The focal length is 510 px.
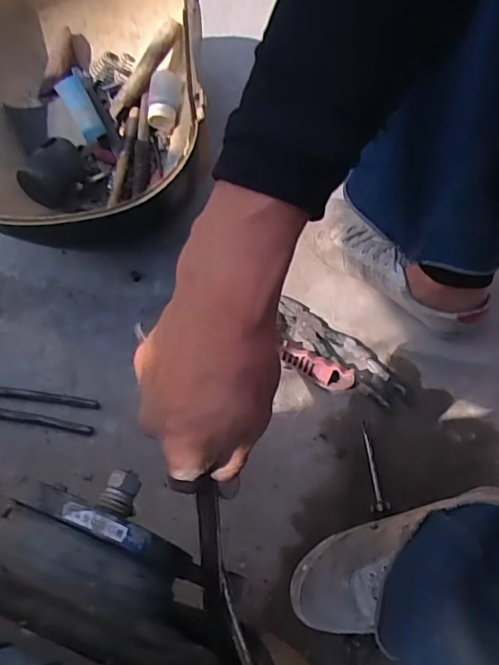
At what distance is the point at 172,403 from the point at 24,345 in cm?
44.0

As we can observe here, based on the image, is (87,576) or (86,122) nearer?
(87,576)

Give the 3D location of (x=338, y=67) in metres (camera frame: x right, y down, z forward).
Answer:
(0.064, -0.191, 0.367)

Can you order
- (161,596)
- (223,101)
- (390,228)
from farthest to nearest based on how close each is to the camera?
(223,101)
(390,228)
(161,596)

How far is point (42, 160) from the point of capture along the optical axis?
2.092ft

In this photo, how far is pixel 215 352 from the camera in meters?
0.264

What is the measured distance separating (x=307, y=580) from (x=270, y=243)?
410 millimetres

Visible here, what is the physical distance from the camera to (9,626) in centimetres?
17.8

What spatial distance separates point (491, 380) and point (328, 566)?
12.88 inches

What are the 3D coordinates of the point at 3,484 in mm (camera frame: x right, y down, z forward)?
(-280, 173, 579)

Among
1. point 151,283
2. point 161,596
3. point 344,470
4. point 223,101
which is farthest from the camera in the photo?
point 223,101

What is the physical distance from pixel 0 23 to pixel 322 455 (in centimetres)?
69.9

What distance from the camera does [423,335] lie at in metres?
0.666

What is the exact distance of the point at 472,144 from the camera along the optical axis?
1.439 feet

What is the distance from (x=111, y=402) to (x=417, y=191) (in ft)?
1.366

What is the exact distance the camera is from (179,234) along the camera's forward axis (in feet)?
2.156

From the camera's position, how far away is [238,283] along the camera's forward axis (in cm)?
25.1

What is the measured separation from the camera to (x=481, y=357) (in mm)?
670

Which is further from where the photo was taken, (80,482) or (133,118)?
(133,118)

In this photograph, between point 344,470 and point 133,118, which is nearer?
point 344,470

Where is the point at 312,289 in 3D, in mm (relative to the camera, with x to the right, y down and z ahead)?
(85, -57, 688)

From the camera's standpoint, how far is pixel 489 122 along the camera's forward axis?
16.43 inches

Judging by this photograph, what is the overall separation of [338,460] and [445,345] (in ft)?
0.692
